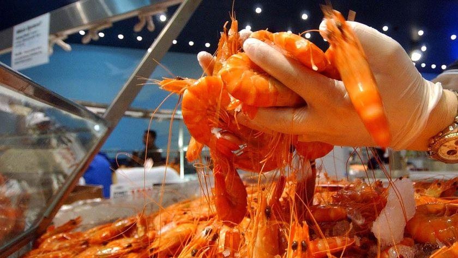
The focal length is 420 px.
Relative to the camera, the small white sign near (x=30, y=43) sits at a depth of 1.7m.
